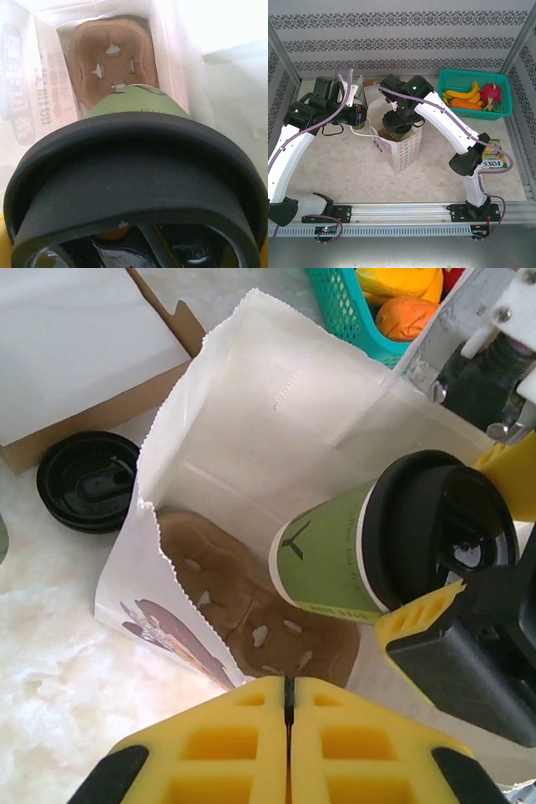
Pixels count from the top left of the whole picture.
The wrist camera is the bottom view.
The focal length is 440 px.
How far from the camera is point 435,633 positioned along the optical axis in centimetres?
12.6

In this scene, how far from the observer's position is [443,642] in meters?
0.121

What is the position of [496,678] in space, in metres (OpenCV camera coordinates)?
(0.064, 0.040, 0.120)

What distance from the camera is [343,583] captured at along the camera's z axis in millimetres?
202

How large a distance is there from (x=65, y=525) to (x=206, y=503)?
123 millimetres

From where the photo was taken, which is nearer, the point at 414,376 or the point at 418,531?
the point at 414,376

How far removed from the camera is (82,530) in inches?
14.55

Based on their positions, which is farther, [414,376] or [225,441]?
[225,441]

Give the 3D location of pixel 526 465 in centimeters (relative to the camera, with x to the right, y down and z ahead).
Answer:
(11.6, -3.2, 19.1)

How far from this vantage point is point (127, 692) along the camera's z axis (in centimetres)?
37.2

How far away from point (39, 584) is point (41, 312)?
0.831ft

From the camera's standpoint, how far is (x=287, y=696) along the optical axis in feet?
0.264

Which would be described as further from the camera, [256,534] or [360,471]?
[256,534]

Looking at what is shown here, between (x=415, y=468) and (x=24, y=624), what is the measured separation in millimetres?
327

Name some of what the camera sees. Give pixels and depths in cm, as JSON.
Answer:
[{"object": "loose black lid", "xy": [87, 481], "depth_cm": 38.4}, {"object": "takeout coffee", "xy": [332, 564], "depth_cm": 20.6}, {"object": "white-topped cardboard box", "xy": [48, 346], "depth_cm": 40.9}, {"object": "white paper bag", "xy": [260, 402], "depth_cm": 23.3}]

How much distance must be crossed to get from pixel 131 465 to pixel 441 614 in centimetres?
33.0

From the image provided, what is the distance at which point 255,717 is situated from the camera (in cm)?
7.3

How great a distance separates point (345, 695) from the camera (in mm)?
81
